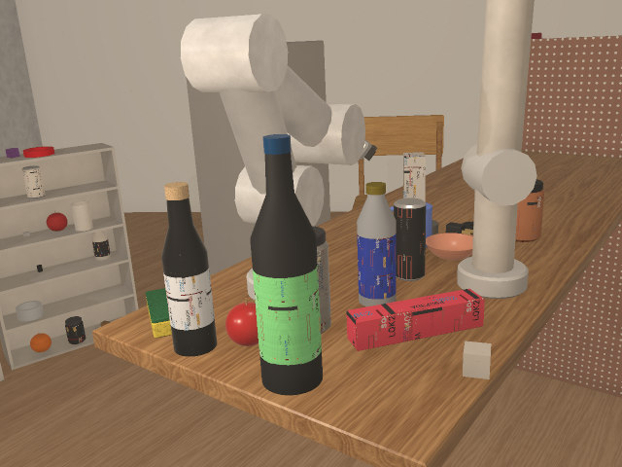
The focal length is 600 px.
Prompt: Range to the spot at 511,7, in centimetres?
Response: 82 cm

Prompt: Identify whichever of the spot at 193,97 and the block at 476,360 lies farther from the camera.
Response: the spot at 193,97

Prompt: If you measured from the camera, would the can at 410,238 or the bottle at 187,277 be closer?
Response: the bottle

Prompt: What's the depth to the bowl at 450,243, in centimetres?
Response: 115 cm

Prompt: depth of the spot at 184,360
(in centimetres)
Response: 80 cm

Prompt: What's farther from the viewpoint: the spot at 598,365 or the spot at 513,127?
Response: the spot at 598,365

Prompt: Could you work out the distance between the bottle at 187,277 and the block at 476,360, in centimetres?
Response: 38 cm

